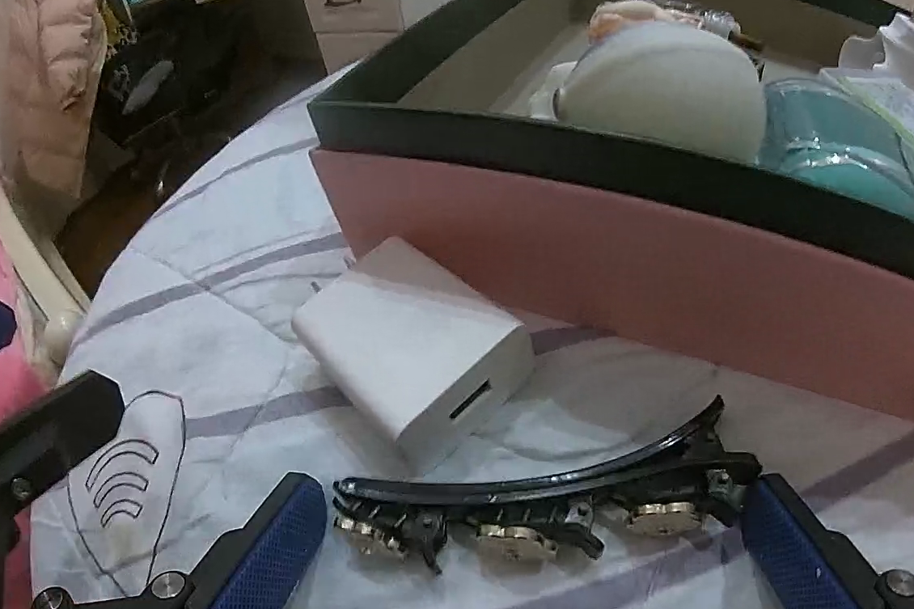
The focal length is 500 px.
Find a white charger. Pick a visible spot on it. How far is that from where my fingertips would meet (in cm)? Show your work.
Where the fingertips would meet: at (533, 476), depth: about 12.9 cm
White charger: at (415, 347), depth: about 10.7 cm
Ahead = object depth - fingertip depth = 10.7 - 12.9 = -2.2 cm
Right of the fingertips: about -2.6 cm
Down from the fingertips: about -3.5 cm
Straight-line distance = sqrt(ahead^2 + right^2 + down^2) = sqrt((-2.2)^2 + (-2.6)^2 + (-3.5)^2) = 4.9 cm
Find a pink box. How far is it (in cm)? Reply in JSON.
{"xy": [702, 262], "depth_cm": 10.0}
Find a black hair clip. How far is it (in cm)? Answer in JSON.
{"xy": [540, 505], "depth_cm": 9.8}
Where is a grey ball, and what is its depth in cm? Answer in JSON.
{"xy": [662, 84], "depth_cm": 8.5}
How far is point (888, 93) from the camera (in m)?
0.144
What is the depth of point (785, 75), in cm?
21.1
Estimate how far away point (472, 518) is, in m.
0.099
